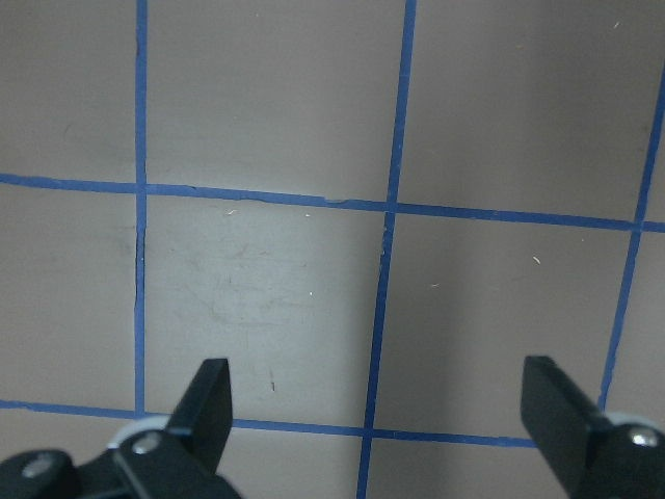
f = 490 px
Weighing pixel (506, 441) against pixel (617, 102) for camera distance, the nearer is pixel (617, 102).
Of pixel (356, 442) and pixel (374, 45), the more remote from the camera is pixel (356, 442).
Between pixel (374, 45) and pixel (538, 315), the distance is 0.305 m.
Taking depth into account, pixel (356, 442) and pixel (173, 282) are 0.254 m apart.
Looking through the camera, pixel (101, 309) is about 0.487 m away.
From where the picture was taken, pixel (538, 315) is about 0.486 m away.
